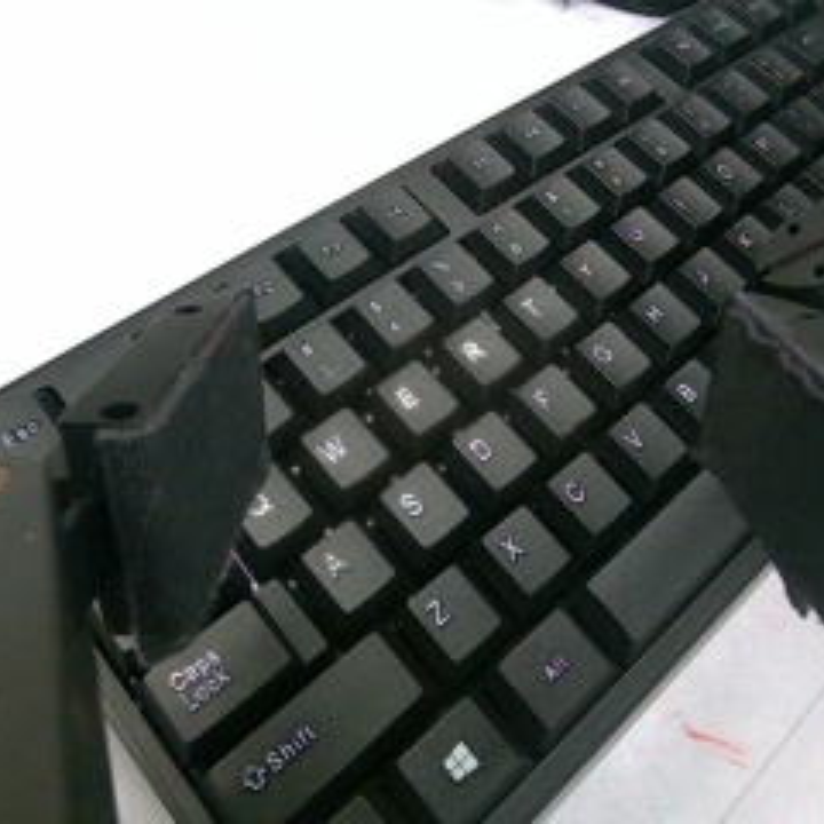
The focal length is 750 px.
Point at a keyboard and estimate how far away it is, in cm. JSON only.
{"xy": [499, 554], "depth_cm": 14.3}
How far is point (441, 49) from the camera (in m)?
0.244
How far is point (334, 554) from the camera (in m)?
0.139
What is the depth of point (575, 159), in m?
0.198
